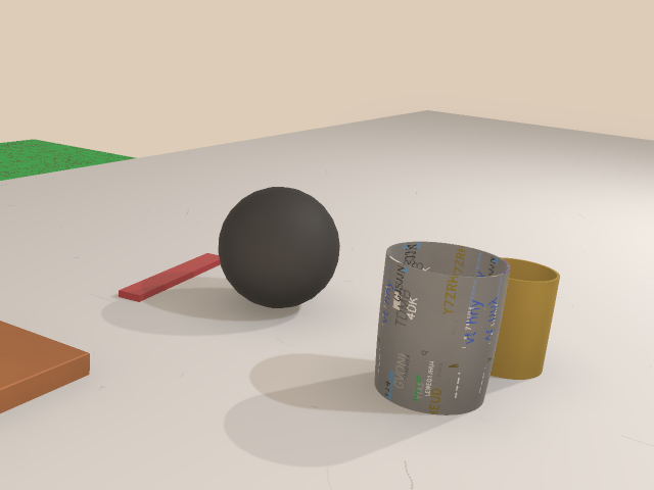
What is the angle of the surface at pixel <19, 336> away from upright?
90°
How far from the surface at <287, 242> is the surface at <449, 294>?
4.4 inches
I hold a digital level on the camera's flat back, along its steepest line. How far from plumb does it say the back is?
15°
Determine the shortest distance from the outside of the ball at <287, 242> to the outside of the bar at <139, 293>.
1.4 inches
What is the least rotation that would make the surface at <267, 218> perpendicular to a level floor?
40°
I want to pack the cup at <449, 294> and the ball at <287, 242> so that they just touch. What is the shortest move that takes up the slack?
2.4 inches
